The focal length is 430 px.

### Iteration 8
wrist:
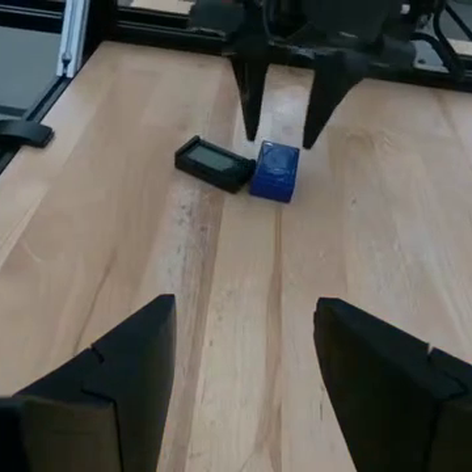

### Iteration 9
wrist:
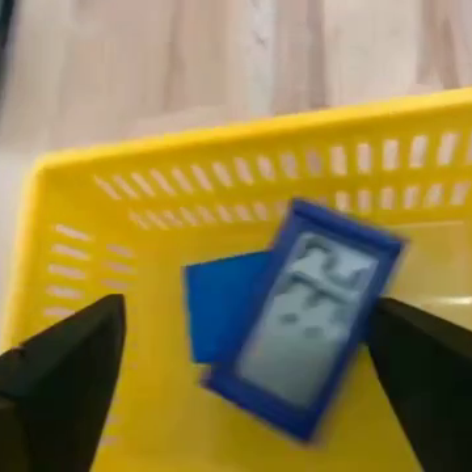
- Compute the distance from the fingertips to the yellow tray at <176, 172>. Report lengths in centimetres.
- Roughly 5.4 cm.
